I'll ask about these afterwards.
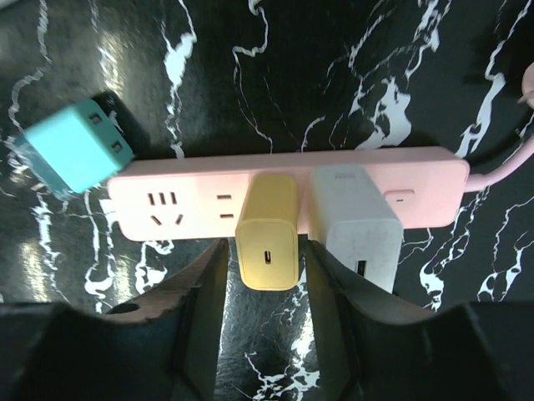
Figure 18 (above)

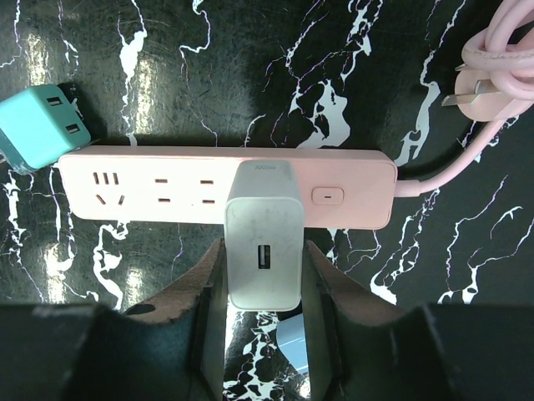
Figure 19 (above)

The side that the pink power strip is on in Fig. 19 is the left.
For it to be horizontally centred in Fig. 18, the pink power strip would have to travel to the right.
